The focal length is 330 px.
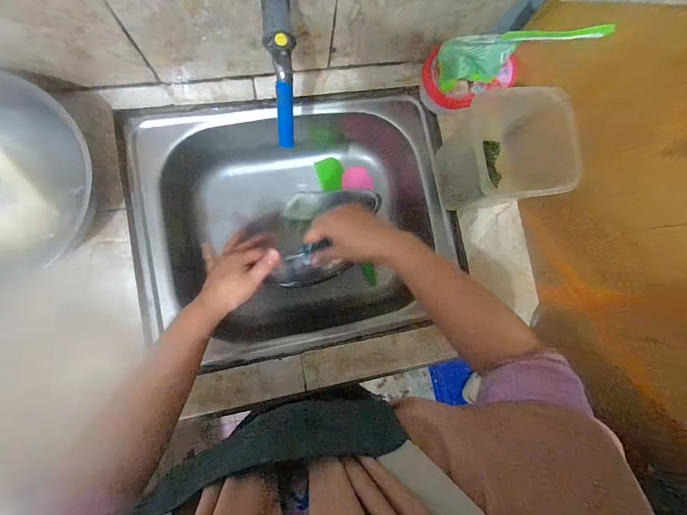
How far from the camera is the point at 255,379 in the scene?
18.45 inches

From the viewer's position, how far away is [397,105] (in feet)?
1.834

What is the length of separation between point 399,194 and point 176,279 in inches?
17.05

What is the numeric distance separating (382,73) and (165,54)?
0.320 metres

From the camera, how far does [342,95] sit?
546 mm

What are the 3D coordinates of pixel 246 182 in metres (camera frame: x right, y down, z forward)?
(-0.186, -0.143, 0.623)

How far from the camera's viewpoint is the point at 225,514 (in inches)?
8.02

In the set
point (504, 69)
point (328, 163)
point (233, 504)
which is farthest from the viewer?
point (328, 163)

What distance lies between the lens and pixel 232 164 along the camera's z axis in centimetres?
59.7

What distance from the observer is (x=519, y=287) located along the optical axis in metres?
0.539

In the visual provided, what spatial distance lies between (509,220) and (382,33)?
35.0 centimetres

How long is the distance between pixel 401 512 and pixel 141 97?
0.588 meters

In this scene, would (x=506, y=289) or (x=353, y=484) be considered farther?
(x=506, y=289)

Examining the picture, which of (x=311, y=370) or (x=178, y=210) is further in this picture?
(x=178, y=210)

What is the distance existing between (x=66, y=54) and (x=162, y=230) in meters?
0.242

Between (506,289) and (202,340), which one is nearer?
(202,340)

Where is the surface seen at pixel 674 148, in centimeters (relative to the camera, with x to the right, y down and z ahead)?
(41.7, -13.7, 41.0)

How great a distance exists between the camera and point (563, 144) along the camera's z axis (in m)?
0.423

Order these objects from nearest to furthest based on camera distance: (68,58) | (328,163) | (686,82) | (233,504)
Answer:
(233,504)
(686,82)
(68,58)
(328,163)

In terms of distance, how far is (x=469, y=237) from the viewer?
54.0 cm

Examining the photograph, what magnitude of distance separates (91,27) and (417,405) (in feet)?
1.758

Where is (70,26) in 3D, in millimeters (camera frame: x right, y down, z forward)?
(-305, -258, 365)

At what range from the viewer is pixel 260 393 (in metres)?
0.461
